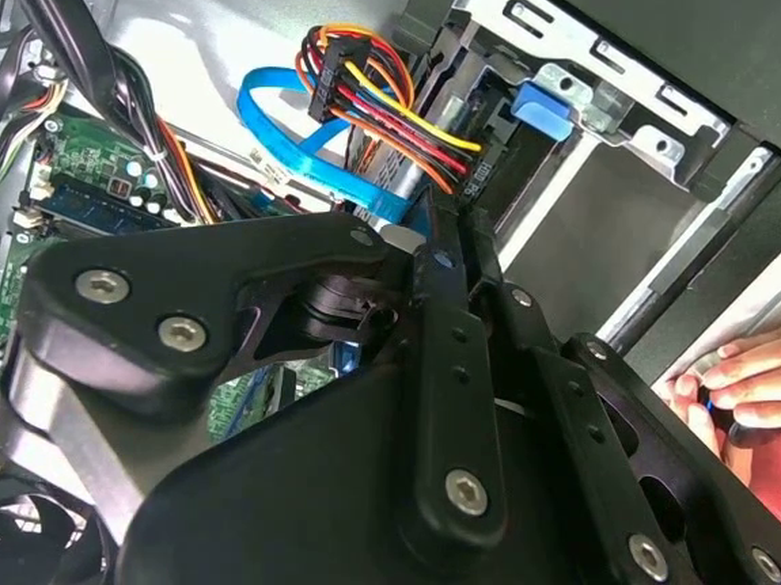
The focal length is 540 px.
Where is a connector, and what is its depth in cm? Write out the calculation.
Position in the image: (344, 49)
Edges: (328, 120), (351, 38)
Size in pixels = sqrt((351 - 328)^2 + (120 - 38)^2) = 85 px
Physical size ≈ 2.4 cm
Depth = focal length * physical size / size in pixels = 540 * 2.4 / 85 = 15.2 cm
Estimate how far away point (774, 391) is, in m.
0.372
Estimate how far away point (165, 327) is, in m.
0.072
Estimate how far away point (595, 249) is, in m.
0.226
